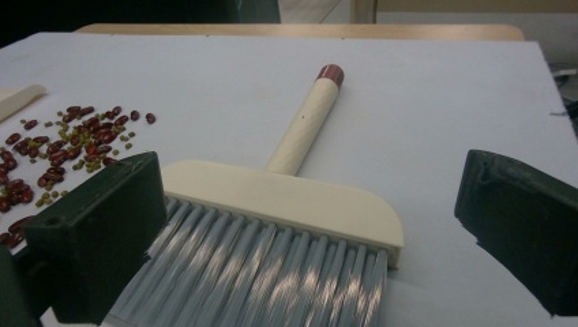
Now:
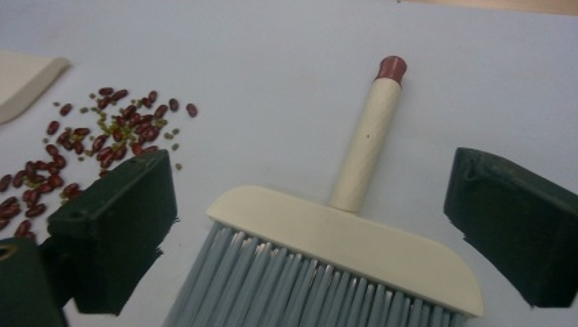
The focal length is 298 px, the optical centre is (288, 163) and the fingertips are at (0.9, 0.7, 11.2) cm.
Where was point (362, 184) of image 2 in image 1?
[296, 153]
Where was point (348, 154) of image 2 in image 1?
[286, 133]
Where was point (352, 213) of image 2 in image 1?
[286, 176]
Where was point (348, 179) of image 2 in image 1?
[283, 149]
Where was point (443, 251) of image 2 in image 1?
[368, 195]
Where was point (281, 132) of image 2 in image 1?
[230, 129]
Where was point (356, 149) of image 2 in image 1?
[292, 127]
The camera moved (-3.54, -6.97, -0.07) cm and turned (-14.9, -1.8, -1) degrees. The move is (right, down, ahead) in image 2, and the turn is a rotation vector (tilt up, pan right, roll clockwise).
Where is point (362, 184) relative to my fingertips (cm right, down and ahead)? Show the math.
Same point in image 1: (296, 153)
Lens distortion: small
Without the rotation = (296, 153) rotated by (14.9, 1.8, 1) degrees = (307, 73)
Shift in y = 73 − 184 = -111 px
Pixels from centre = 73 − 163 = -90 px
Depth = (focal length × move down − pixels from centre × move ahead) ÷ shift = (298 × (-6.97) − (-90) × (-0.07)) ÷ (-111) = (-2077.06 − 6.3) ÷ (-111) = -2083.36 ÷ (-111) = 18.8 cm
Right of the camera = (x − centre x) × depth ÷ focal length = (362 − 288) × 18.8 ÷ 298 = 4.7 cm
Down from the camera = (y − centre y) × depth ÷ focal length = (184 − 163) × 18.8 ÷ 298 = 1.3 cm
Offset = (right, down, depth) − fingertips = (4.7, 1.3, 18.8) − (0.9, 0.7, 11.2) = (3.8, 0.6, 7.6) cm
Between the fingers? no
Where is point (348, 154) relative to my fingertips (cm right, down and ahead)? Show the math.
Same point in image 1: (286, 133)
Lens distortion: small
Without the rotation = (286, 133) rotated by (14.9, 1.8, 1) degrees = (297, 51)
Shift in y = 51 − 154 = -103 px
Pixels from centre = 51 − 163 = -112 px
Depth = (focal length × move down − pixels from centre × move ahead) ÷ shift = (298 × (-6.97) − (-112) × (-0.07)) ÷ (-103) = (-2077.06 − 7.84) ÷ (-103) = -2084.9 ÷ (-103) = 20.2 cm
Right of the camera = (x − centre x) × depth ÷ focal length = (348 − 288) × 20.2 ÷ 298 = 4.1 cm
Down from the camera = (y − centre y) × depth ÷ focal length = (154 − 163) × 20.2 ÷ 298 = -0.6 cm
Offset = (right, down, depth) − fingertips = (4.1, -0.6, 20.2) − (0.9, 0.7, 11.2) = (3.2, -1.3, 9.0) cm
Between the fingers? no
